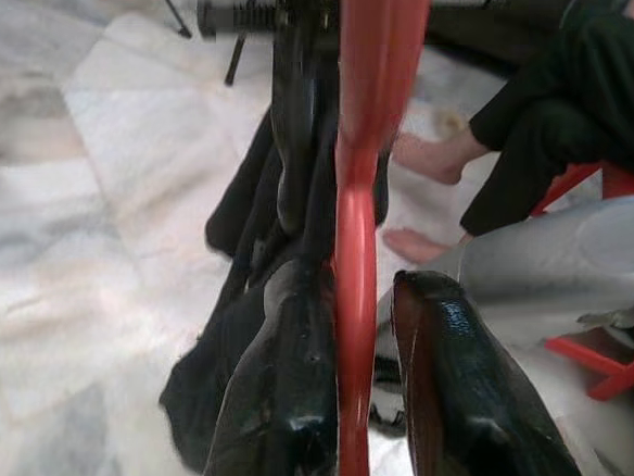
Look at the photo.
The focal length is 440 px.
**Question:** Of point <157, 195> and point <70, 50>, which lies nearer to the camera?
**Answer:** point <157, 195>

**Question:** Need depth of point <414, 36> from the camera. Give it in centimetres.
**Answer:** 6.4

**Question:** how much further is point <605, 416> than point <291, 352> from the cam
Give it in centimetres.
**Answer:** 87.4

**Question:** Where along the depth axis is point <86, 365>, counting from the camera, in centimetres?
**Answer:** 78.8

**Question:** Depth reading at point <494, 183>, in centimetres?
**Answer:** 82.1

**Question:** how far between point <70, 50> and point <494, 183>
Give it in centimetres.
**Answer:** 112.5

